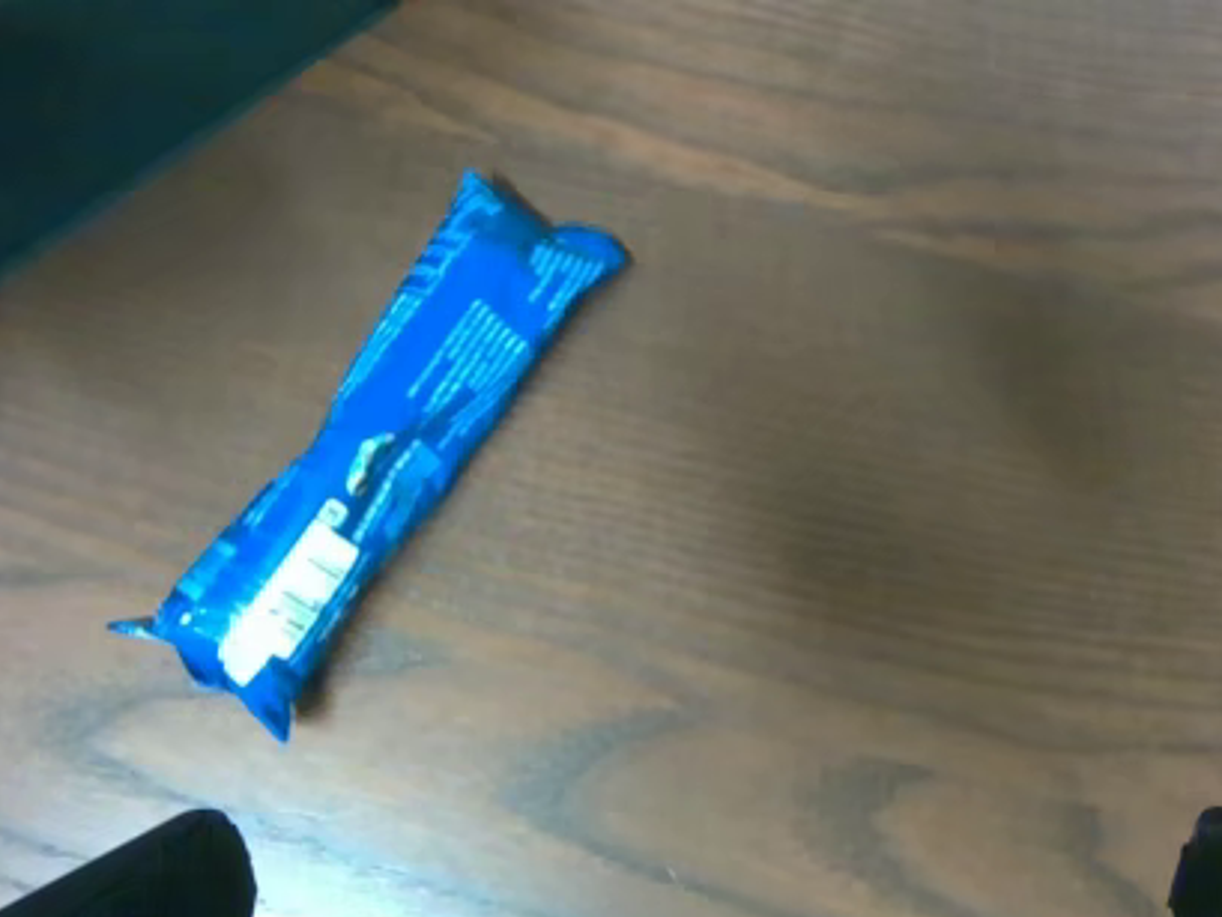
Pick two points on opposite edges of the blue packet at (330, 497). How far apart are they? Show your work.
Real size ~ 16.8 cm
Endpoints: (198, 683), (534, 214)
Size in the image = sqrt((534 - 198)**2 + (683 - 214)**2) = 577 px
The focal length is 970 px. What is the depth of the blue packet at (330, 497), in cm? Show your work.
Depth = focal length * real size / size in the image = 970 * 16.8 / 577 = 28.2 cm
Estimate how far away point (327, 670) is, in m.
0.30
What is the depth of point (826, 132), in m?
0.36
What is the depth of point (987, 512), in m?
0.33
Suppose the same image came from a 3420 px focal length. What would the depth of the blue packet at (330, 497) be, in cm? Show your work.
Depth = focal length * real size / size in the image = 3420 * 16.8 / 577 = 99.6 cm
